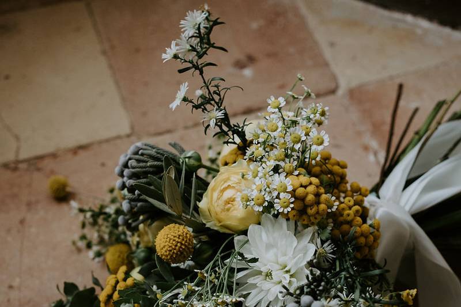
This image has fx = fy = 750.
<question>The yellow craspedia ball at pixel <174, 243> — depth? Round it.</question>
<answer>22 inches</answer>
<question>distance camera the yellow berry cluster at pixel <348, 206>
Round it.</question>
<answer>23 inches</answer>
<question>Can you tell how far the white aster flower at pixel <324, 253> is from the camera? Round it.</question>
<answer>21 inches</answer>
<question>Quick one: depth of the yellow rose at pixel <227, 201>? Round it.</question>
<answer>22 inches</answer>
